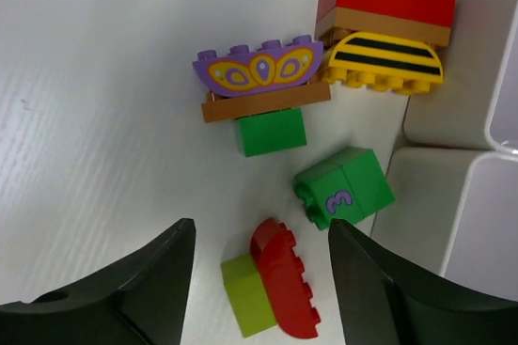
### A pointer held at the small green lego at [345, 187] should indicate the purple lego at [244, 72]. Which way in the image does it aim horizontally, left or right?
left

### Is this statement false or true: the purple lego at [244, 72] is not to the right of the small green lego at [345, 187]?
true

